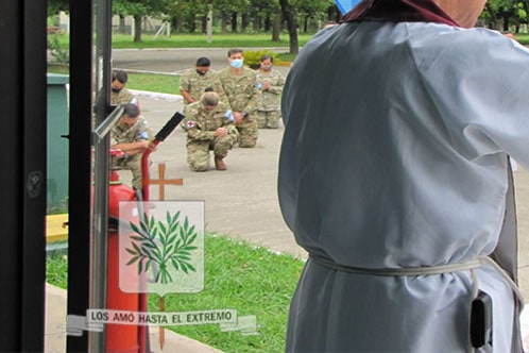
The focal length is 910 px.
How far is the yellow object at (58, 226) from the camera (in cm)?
587.9
